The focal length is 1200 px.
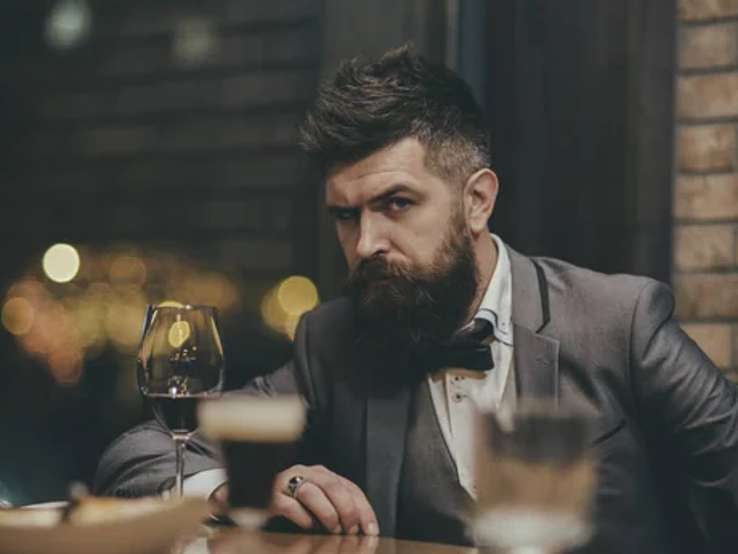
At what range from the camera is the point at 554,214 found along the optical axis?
2614 millimetres

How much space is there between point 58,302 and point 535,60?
195 cm

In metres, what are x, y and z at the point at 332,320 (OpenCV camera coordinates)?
(-0.07, 0.08, 2.27)

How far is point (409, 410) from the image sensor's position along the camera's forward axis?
2073mm

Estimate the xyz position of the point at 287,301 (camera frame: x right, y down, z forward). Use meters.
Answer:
(-0.22, 0.07, 3.29)

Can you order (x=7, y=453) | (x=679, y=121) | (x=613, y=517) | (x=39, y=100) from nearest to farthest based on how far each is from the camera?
(x=613, y=517), (x=679, y=121), (x=7, y=453), (x=39, y=100)

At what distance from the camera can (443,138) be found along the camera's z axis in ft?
7.09

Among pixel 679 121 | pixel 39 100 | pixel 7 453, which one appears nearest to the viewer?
pixel 679 121

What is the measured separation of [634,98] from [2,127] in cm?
235

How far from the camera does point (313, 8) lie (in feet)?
10.8

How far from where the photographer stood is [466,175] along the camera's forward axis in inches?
87.7

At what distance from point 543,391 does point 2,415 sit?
1.82 m

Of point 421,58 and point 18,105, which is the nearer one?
point 421,58

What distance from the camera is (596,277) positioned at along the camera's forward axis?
212 cm

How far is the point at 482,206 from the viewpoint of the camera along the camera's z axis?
227 centimetres

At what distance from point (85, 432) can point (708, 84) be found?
184 cm

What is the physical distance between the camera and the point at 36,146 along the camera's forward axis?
3.97m

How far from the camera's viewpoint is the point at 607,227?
2.56 m

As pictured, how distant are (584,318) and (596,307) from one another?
0.09ft

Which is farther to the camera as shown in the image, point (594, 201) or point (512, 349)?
point (594, 201)

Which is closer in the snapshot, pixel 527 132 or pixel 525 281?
pixel 525 281

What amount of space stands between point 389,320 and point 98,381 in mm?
1676

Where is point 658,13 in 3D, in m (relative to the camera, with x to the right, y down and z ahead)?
(0.61, -0.56, 2.55)
